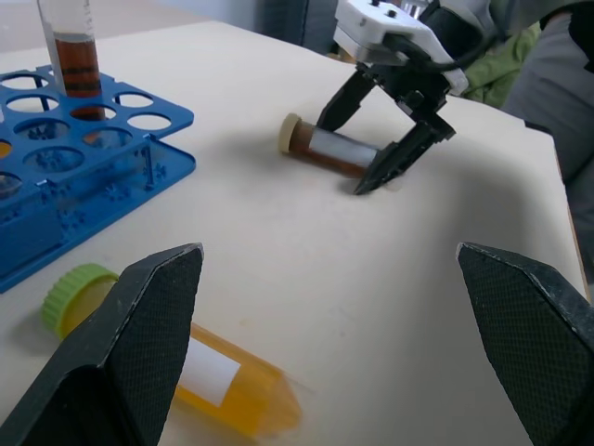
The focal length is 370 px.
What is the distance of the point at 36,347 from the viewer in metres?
0.16

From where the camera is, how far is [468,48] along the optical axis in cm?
26.5

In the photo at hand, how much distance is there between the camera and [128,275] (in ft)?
0.24

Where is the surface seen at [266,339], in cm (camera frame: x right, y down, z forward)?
(-1.5, 5.7, 18.0)

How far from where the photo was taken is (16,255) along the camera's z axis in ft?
0.58

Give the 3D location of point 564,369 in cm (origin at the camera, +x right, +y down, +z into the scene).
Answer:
(4.5, 2.4, 6.1)

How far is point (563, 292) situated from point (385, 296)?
150mm

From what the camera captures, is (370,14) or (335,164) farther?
(335,164)

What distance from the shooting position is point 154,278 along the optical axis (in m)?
0.07

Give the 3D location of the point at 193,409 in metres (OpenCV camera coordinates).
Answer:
(-0.042, 0.076, 0.149)

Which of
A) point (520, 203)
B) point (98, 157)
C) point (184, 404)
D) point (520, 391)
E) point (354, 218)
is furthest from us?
point (520, 203)

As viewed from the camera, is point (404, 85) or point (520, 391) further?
point (404, 85)

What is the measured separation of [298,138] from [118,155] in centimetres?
15.2

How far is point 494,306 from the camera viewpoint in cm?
8.3

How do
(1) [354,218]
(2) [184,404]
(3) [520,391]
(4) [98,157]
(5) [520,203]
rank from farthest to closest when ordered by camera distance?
(5) [520,203] > (1) [354,218] > (4) [98,157] > (2) [184,404] > (3) [520,391]

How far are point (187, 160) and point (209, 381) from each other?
19.4cm

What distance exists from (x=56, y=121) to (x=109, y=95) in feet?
0.16

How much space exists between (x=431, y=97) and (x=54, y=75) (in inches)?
10.36

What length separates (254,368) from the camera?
0.14 meters

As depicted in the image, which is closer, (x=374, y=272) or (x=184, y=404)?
(x=184, y=404)

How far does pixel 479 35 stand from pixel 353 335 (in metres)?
0.23

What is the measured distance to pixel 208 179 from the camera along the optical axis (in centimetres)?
28.0

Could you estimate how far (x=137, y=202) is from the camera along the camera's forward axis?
242 mm
